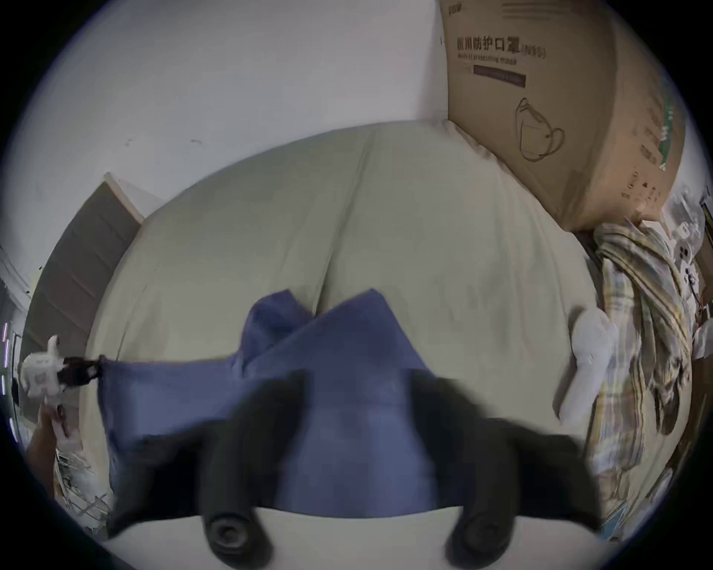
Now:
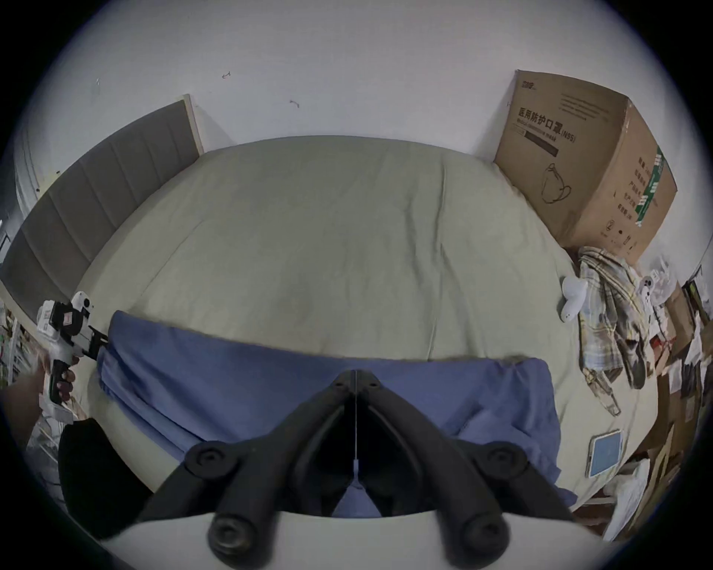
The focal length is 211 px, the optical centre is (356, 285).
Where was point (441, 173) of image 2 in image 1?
[358, 168]
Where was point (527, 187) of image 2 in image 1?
[499, 143]
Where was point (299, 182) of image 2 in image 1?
[185, 260]
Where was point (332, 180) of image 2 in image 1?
[210, 248]
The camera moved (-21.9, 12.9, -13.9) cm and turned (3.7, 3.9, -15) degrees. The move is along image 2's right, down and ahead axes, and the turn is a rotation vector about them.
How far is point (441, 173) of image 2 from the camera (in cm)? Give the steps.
Match in image 1: (358, 168)
Lens distortion: too large to triangulate
Depth ≈ 54.1 cm
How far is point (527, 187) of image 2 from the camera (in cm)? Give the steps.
Match in image 1: (499, 143)
Lens distortion: too large to triangulate
Depth ≈ 52.5 cm
